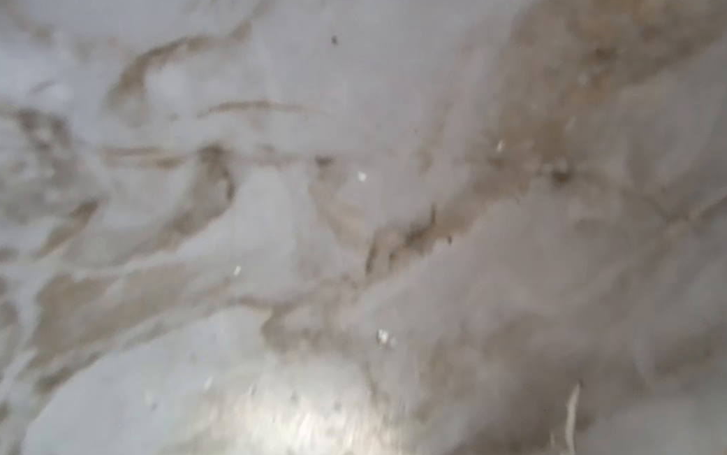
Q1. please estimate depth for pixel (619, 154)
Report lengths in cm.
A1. Roughly 8.4 centimeters

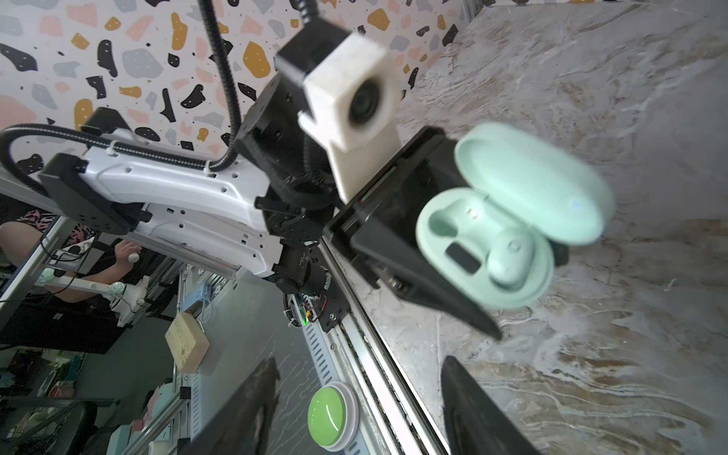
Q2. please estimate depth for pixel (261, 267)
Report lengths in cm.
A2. Roughly 42.4 centimeters

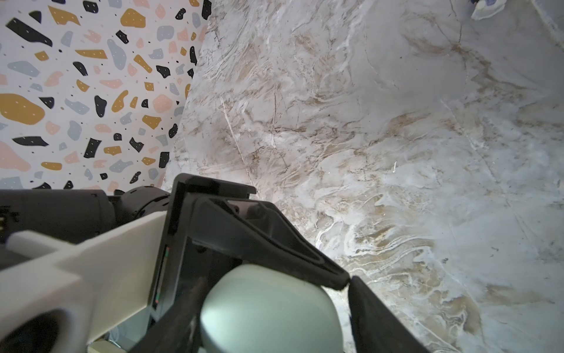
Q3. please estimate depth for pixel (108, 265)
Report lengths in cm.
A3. Roughly 8.5 centimeters

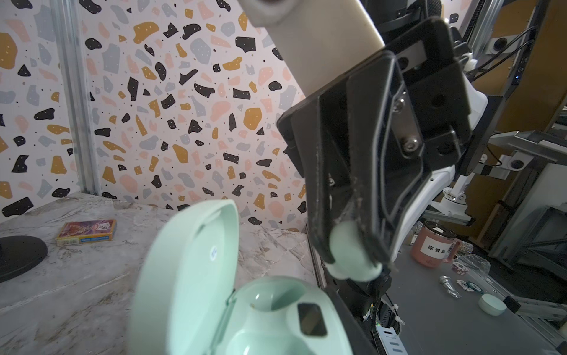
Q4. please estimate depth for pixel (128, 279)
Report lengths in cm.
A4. Roughly 37.5 centimeters

